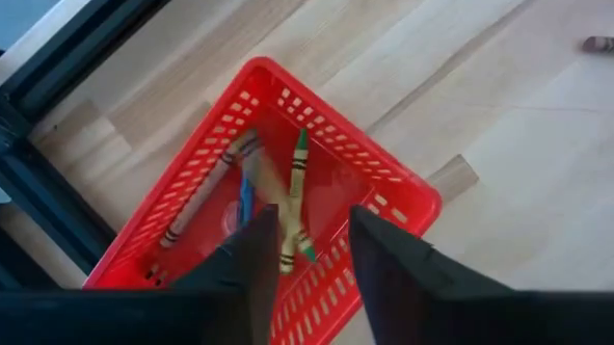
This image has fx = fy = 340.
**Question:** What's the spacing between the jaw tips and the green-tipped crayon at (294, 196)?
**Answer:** Approx. 4 inches.

